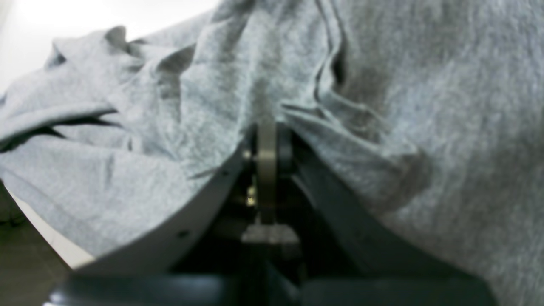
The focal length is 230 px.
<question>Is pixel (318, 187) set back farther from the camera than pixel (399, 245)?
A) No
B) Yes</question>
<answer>B)</answer>
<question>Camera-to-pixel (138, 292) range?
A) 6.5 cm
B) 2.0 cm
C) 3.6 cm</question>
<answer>C)</answer>
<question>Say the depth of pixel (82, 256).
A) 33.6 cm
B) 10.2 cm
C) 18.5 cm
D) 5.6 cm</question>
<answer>C)</answer>
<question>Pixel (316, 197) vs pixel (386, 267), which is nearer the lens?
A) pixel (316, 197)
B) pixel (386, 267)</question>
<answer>B)</answer>
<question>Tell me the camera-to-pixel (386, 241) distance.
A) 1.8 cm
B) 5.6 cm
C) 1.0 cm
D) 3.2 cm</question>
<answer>B)</answer>
